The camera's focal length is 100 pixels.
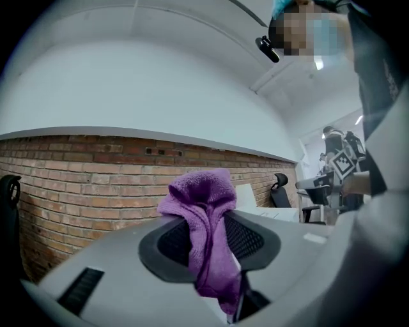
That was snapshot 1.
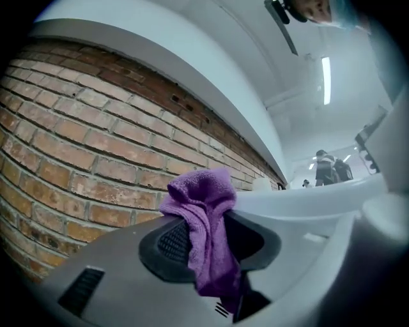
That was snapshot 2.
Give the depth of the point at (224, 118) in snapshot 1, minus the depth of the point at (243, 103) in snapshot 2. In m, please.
0.186m
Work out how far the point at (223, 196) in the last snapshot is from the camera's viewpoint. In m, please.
0.094m
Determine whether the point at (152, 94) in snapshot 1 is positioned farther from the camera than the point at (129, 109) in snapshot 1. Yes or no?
Yes
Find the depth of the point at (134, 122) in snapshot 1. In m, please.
0.392m
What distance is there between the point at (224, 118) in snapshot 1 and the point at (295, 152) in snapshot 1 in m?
2.542m
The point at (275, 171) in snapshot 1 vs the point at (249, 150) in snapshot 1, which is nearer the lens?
The point at (249, 150) in snapshot 1
